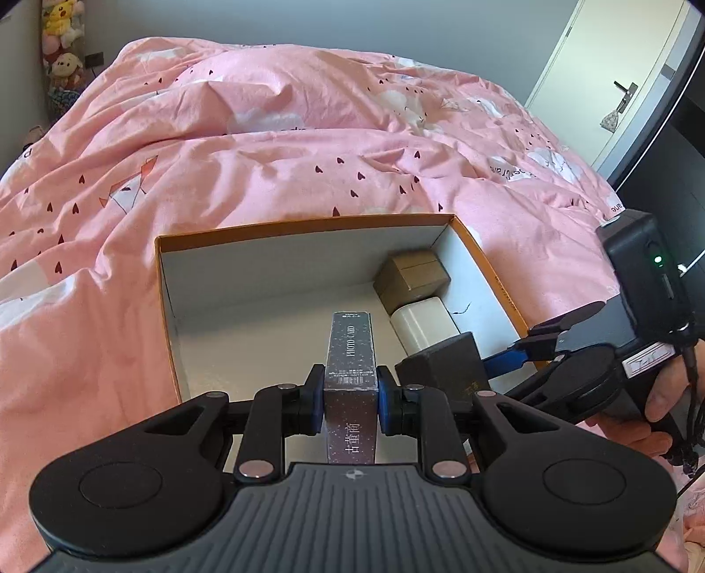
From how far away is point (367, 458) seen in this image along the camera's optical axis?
12.8 cm

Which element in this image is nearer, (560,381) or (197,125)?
(560,381)

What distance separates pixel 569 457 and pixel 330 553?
54 millimetres

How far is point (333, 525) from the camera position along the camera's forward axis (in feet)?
0.151

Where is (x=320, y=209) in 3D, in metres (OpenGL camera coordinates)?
(-0.039, 0.100, -0.375)

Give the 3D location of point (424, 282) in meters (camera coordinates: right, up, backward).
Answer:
(0.073, 0.014, -0.341)

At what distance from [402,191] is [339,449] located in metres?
0.382

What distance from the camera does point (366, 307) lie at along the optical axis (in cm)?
36.9

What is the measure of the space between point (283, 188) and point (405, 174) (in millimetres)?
204

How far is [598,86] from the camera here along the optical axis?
1368 mm

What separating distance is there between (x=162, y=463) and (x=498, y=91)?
150.7 cm

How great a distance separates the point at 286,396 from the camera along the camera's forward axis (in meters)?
0.100

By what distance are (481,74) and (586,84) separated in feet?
2.514

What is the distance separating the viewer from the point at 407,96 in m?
0.669

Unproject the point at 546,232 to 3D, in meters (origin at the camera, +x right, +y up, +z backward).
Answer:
(0.274, 0.089, -0.407)

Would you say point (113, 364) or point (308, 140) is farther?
point (308, 140)

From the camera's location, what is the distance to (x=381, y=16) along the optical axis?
135.6cm

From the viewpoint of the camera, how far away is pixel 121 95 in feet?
1.493

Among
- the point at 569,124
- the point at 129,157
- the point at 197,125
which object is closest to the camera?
the point at 129,157

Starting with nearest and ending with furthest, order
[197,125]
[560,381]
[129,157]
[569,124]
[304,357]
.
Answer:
[560,381] < [304,357] < [129,157] < [197,125] < [569,124]

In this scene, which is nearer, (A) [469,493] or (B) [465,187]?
(A) [469,493]

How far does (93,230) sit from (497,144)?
860 mm

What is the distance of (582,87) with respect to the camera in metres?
1.491
